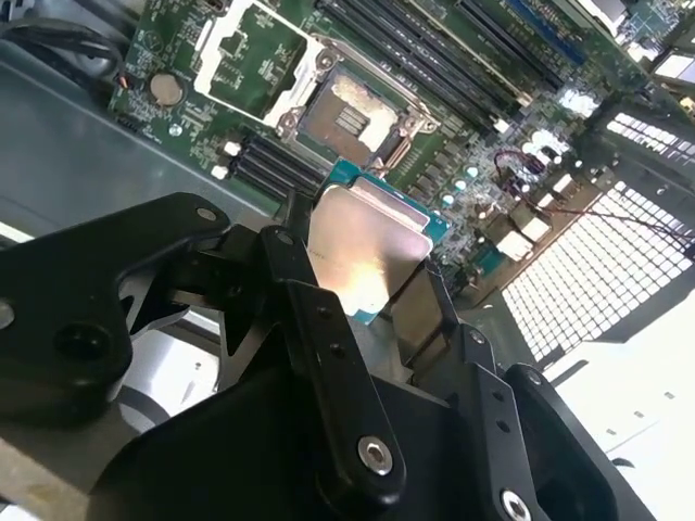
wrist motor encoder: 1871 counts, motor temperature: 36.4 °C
[request] Can you estimate how far the cpu at column 364, row 255 is from the surface at column 501, row 104?
[reply] ~0.197m
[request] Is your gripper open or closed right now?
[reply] Closed on an object
[request] Does the surface at column 610, row 323 or the cpu at column 364, row 255 sit farther from the camera?
[reply] It's the surface at column 610, row 323.
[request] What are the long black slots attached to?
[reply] The long black slots are on the green circuit board.
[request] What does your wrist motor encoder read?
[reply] 1871 counts
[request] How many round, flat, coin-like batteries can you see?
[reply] One
[request] Judge whether the surface at column 268, row 92 lies more than 0.2m away from the camera. Answer yes or no.
[reply] yes
